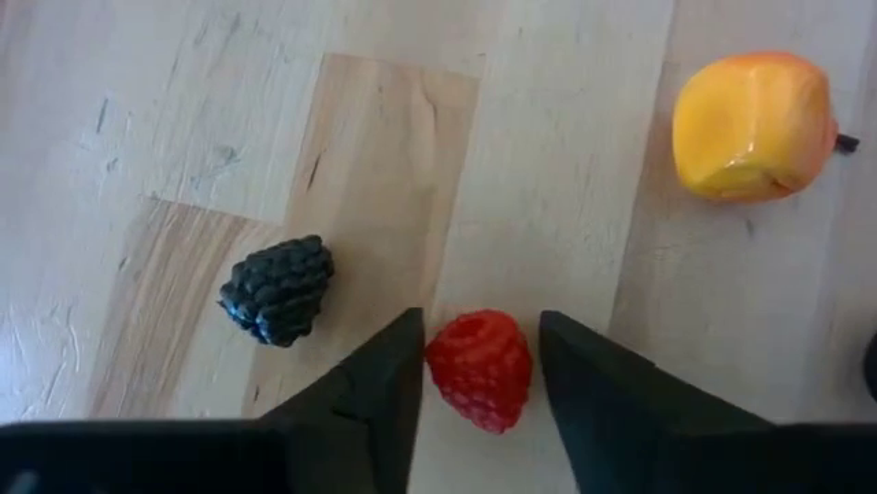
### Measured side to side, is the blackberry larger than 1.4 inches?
No

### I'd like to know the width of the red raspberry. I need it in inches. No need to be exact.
1 inch wide.

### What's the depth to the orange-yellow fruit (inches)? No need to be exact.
It's 3 inches away.

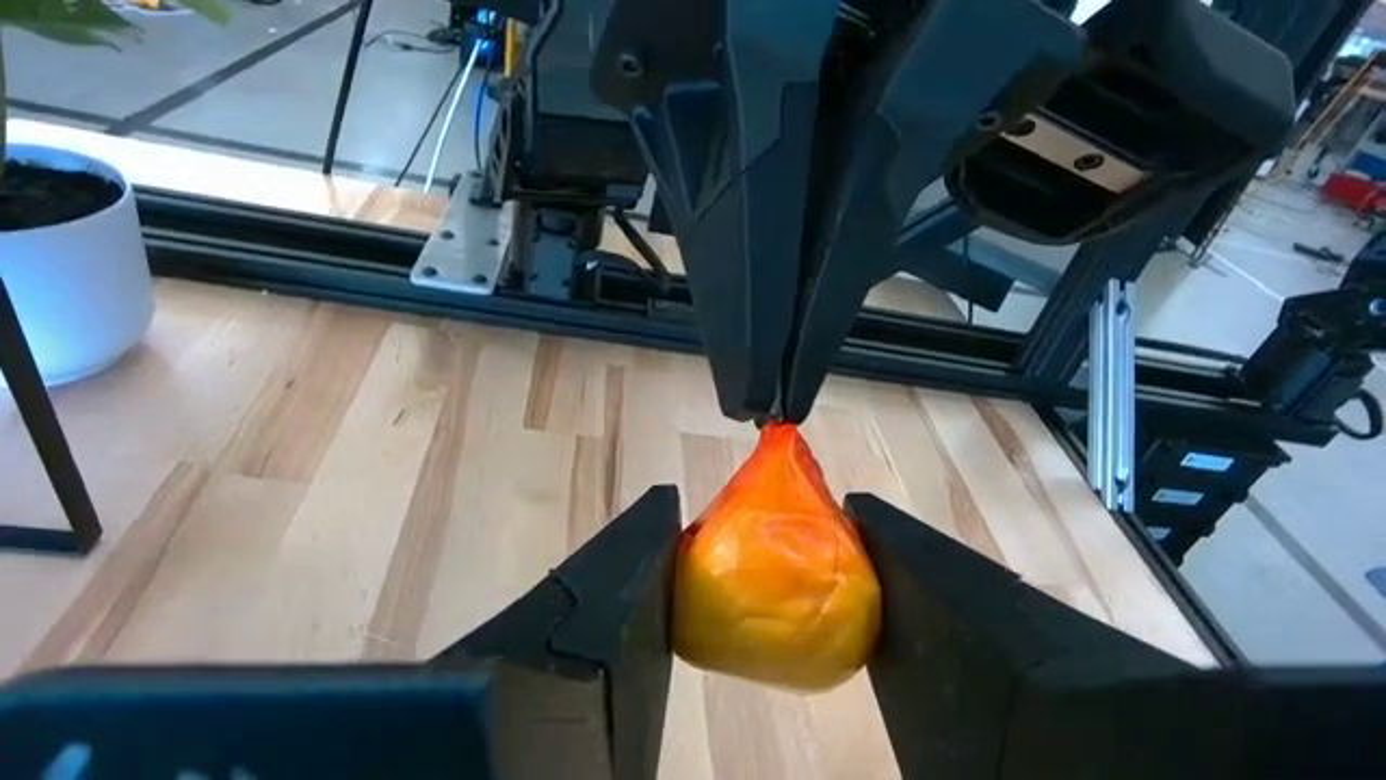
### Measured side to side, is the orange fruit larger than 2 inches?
No

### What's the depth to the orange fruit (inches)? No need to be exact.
It's 3 inches away.

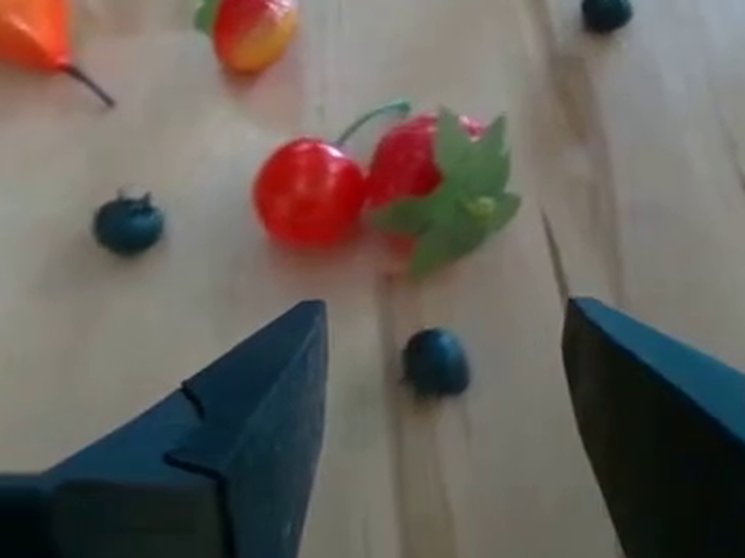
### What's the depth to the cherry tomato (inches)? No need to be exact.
It's 6 inches away.

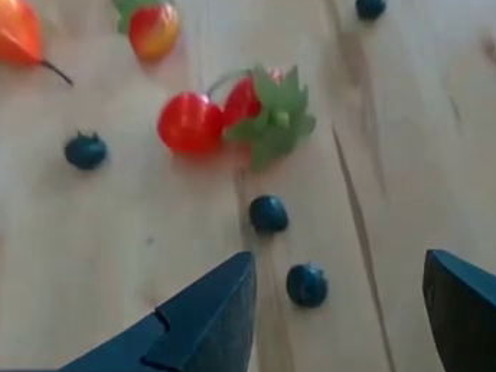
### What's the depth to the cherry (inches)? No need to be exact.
It's 7 inches away.

